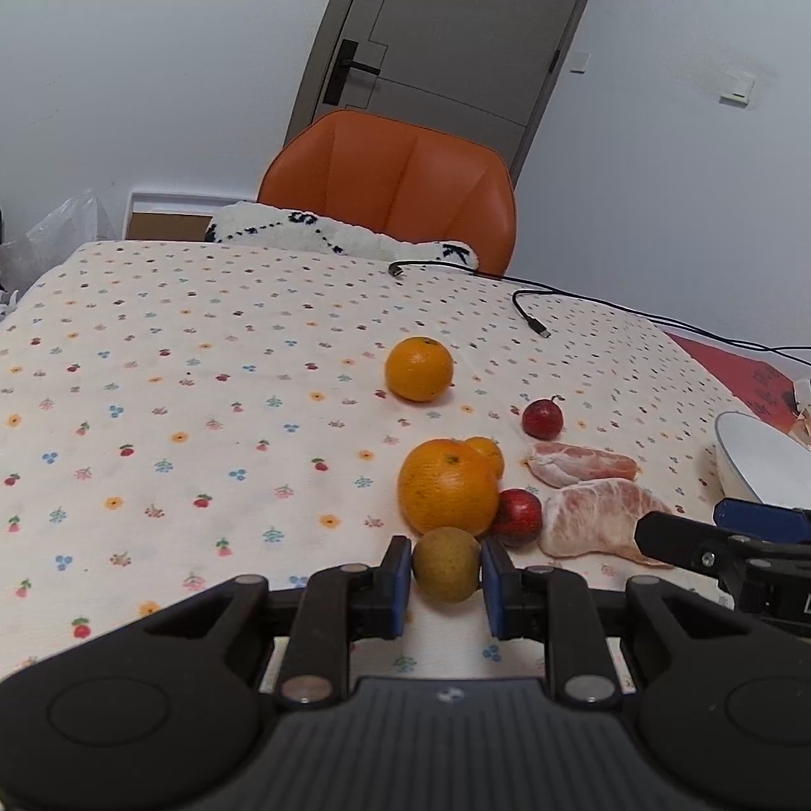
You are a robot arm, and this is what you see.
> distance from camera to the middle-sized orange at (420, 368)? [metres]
0.265
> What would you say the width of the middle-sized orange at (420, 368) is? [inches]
1.6
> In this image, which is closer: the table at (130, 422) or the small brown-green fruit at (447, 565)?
small brown-green fruit
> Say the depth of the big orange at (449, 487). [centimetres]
18.4
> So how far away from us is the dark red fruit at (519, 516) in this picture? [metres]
0.198
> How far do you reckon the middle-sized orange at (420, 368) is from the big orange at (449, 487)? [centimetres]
10.0
